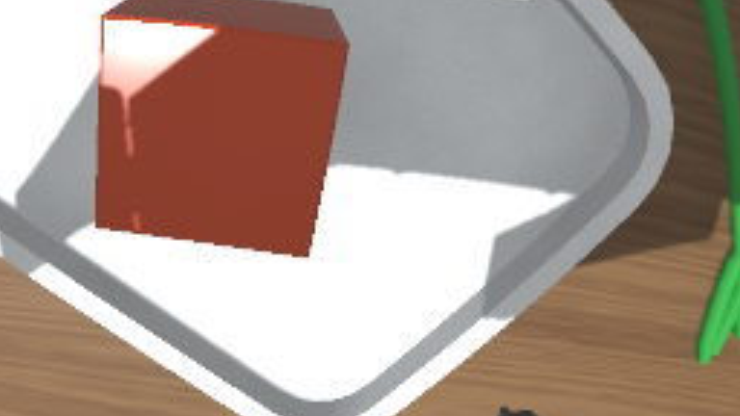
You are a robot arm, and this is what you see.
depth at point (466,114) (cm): 14.3
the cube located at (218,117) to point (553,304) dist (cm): 10.7
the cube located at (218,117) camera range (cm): 9.9
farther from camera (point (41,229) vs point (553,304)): point (553,304)
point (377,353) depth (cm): 16.8
